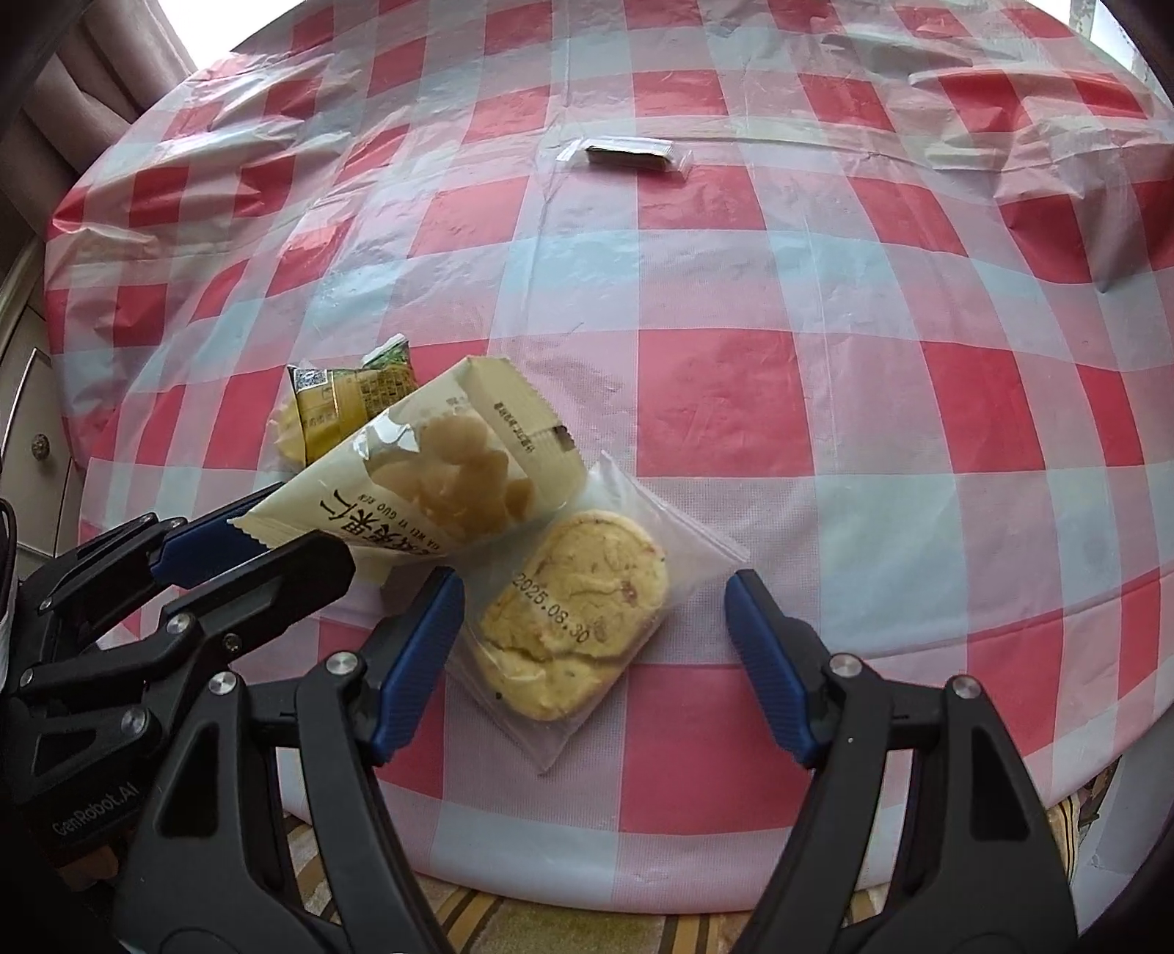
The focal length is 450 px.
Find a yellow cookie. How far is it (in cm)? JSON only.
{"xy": [593, 588], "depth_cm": 11.2}
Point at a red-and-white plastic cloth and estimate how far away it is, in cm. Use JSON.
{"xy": [882, 346], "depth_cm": 14.0}
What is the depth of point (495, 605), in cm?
11.4
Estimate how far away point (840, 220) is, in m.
0.165
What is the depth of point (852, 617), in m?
0.111
